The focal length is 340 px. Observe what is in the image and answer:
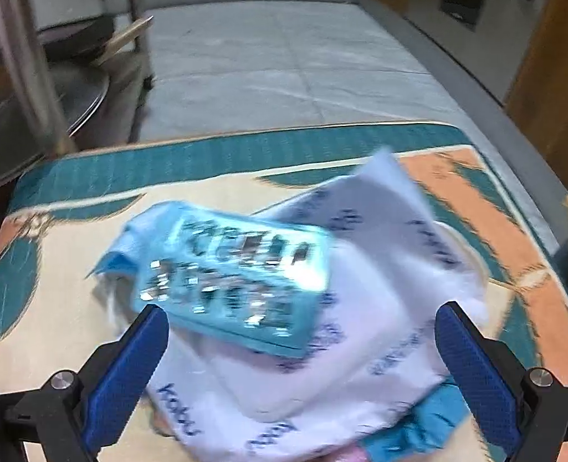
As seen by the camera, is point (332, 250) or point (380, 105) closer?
point (332, 250)

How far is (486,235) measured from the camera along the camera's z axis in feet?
0.88

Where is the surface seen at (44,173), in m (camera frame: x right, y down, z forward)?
(-0.234, -0.053, 0.269)

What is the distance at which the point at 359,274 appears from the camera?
170 millimetres

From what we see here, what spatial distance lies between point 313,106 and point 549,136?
21.91 inches

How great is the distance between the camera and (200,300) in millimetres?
164

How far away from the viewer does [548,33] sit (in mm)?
458

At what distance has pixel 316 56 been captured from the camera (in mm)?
951

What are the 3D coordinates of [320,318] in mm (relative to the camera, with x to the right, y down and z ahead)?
(18, 43, 163)

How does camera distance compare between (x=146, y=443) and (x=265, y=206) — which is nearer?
(x=146, y=443)

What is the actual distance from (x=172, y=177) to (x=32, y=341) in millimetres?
183

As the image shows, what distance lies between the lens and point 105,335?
0.659 ft

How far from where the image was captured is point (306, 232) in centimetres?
17.8

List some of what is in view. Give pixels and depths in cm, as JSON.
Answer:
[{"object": "crumpled blue scrap", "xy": [419, 429], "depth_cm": 15.0}, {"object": "white printed plastic wrapper", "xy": [358, 351], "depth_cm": 15.8}, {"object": "light blue blister pack", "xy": [242, 285], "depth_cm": 16.4}]

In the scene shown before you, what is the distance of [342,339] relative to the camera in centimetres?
16.0

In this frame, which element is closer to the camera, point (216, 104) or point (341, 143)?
point (341, 143)

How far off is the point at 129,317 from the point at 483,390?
0.21m

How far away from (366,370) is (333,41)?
1142 millimetres
